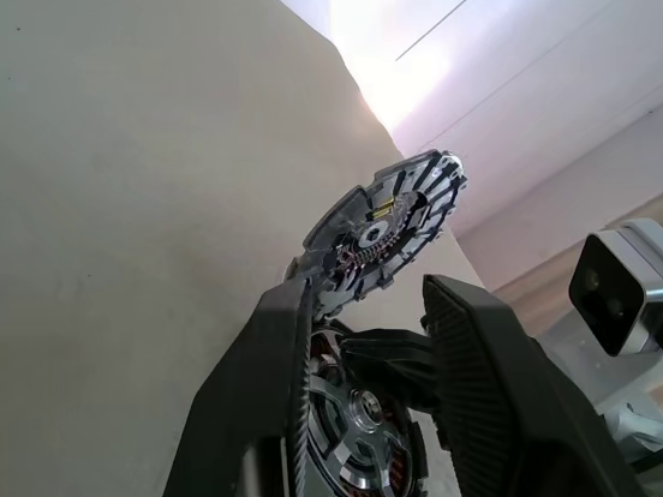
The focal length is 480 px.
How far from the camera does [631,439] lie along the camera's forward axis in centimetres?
22.5

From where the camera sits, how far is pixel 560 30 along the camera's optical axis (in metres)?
0.956

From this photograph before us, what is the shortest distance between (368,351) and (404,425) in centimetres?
5.2

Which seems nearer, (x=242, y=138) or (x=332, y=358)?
(x=332, y=358)

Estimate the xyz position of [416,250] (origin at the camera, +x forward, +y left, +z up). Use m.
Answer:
(0.232, -0.041, -0.001)

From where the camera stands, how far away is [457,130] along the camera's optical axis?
109.4 cm

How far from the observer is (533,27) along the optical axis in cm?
92.0

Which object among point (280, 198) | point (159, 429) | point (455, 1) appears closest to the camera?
point (159, 429)

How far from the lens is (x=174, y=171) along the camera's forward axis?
0.789 feet

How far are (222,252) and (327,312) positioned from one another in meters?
0.061

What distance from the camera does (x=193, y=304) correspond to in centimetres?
19.8

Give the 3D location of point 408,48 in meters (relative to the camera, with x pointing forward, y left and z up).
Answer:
(0.849, -0.139, 0.361)

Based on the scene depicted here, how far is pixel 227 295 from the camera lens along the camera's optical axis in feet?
0.722

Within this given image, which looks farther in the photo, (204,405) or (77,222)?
(77,222)

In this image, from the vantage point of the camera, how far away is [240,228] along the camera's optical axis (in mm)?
259

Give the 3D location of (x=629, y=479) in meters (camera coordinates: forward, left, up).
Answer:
(0.065, -0.041, -0.032)

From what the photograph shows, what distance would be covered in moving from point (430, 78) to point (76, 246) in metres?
0.881

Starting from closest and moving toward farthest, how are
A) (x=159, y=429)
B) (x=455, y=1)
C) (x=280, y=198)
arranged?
(x=159, y=429) → (x=280, y=198) → (x=455, y=1)

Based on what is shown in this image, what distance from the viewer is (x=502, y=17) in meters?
0.872

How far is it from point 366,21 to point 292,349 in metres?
0.797

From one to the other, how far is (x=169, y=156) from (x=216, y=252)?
0.196 ft

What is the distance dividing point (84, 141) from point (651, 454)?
0.299 metres
